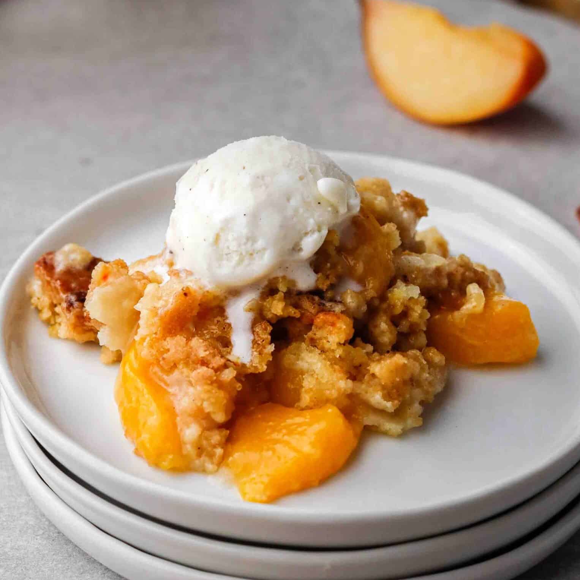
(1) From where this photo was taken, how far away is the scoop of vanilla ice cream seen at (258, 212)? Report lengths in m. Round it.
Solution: I'd estimate 0.41 m.
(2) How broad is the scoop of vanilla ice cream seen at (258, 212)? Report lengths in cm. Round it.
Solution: 5 cm wide.
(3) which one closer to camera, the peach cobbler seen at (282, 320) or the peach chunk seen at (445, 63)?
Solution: Looks like the peach cobbler.
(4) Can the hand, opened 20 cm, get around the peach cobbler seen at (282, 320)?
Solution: Yep.
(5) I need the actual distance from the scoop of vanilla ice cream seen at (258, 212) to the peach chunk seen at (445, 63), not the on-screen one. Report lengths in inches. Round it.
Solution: I'd say 8 in.
